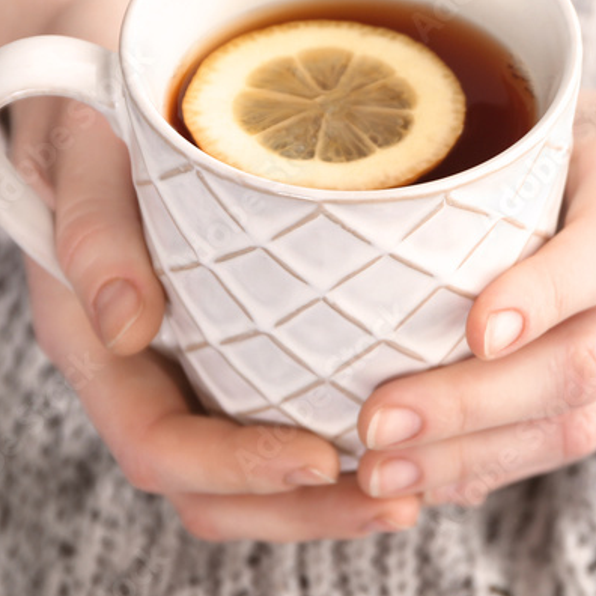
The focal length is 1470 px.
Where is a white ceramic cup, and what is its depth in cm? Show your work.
Location: (273, 240)
Edge pixels: (56, 276), (575, 27)
Span in pixels = sqrt((575 - 56)^2 + (276 - 27)^2) = 576 px
True span ≈ 11.1 cm
Distance from the camera = focal length * true span / span in pixels = 1470 * 11.1 / 576 = 28.3 cm
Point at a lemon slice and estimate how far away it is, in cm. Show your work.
Location: (327, 104)
Edge pixels: (182, 98), (462, 113)
Span in pixels = sqrt((462 - 182)^2 + (113 - 98)^2) = 280 px
True span ≈ 5.8 cm
Distance from the camera = focal length * true span / span in pixels = 1470 * 5.8 / 280 = 30.4 cm
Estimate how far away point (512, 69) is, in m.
0.32
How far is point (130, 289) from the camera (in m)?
0.30
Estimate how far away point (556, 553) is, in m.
0.37
